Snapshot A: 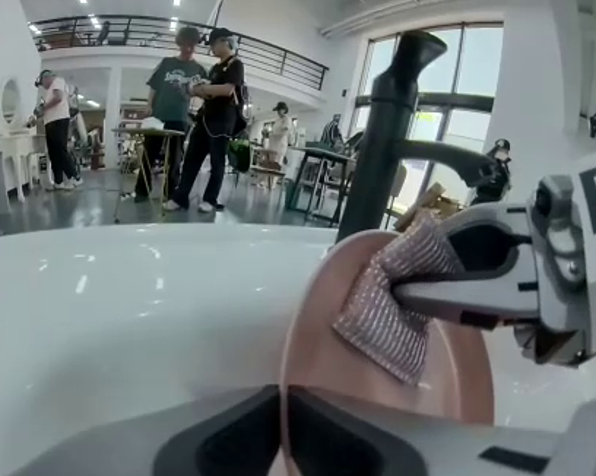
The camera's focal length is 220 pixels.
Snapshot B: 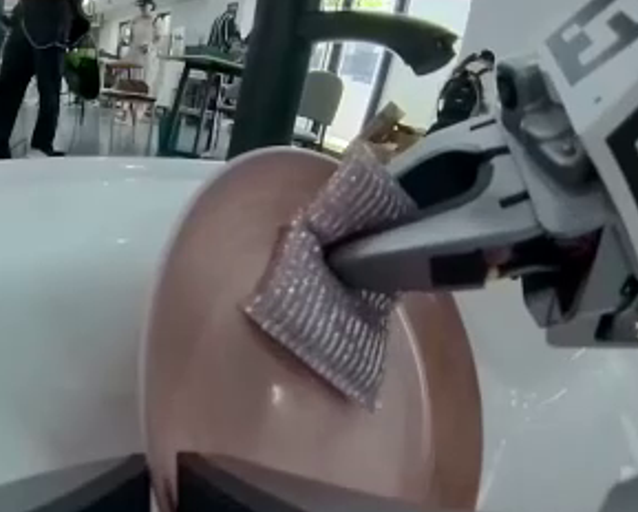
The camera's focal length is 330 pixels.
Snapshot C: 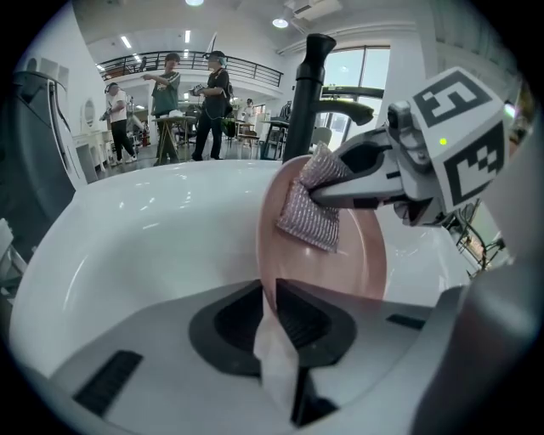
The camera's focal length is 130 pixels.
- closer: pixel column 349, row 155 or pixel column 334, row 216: Pixel column 349, row 155.
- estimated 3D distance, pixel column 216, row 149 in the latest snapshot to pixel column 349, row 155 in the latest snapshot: 2.05m.
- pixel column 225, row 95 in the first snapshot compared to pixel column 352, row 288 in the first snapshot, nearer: Pixel column 352, row 288 in the first snapshot.
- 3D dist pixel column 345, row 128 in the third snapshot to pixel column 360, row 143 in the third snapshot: 4.76m.
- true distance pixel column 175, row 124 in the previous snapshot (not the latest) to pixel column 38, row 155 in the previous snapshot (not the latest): 1.17m.
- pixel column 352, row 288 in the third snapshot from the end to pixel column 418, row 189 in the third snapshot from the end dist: 4.78m.
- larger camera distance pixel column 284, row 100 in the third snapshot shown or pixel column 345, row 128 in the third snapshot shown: Pixel column 284, row 100 in the third snapshot shown.
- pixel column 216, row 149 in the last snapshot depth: 1.71m.
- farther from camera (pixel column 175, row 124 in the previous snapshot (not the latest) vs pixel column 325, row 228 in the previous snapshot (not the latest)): Pixel column 175, row 124 in the previous snapshot (not the latest).
